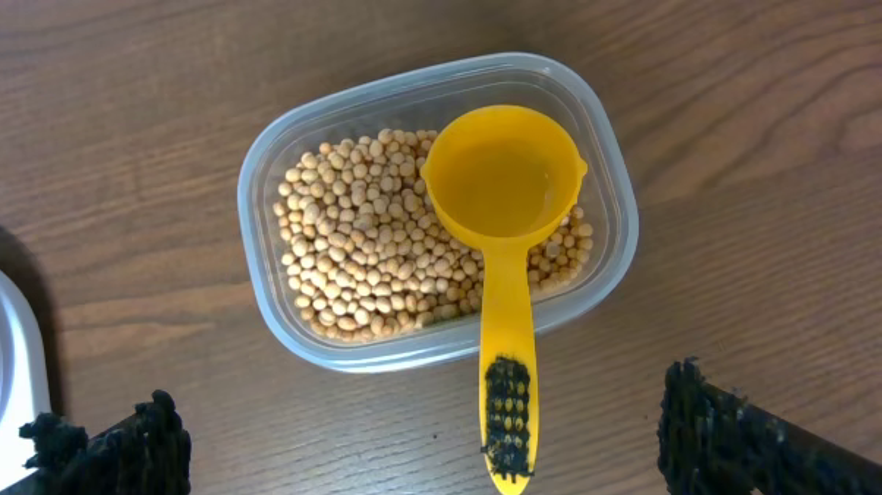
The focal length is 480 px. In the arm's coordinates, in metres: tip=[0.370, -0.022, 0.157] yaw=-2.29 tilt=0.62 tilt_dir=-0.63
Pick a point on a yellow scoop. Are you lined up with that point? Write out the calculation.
Yellow scoop: at (506, 317)
Spot straight below the gripper: (427, 384)
Error right in the picture ≈ 0.032 m
Error up in the picture ≈ 0.030 m
Picture right, in the arm's axes = (cos(yaw), sin(yaw)) = (cos(-2.29), sin(-2.29)) = (-0.659, -0.752)
Picture up, in the arm's axes = (-sin(yaw), cos(yaw)) = (0.752, -0.659)
Move = error right · picture right + error up · picture up = 0.032 · (-0.659, -0.752) + 0.030 · (0.752, -0.659) = (0.001, -0.044) m
Goal = tip + move = (0.370, -0.022) + (0.001, -0.044) = (0.371, -0.066) m
Distance to move = √(0.001² + (-0.044)²) = 0.044 m
Lined up (within 0.02 m)? 0.044 ≥ 0.02, so no
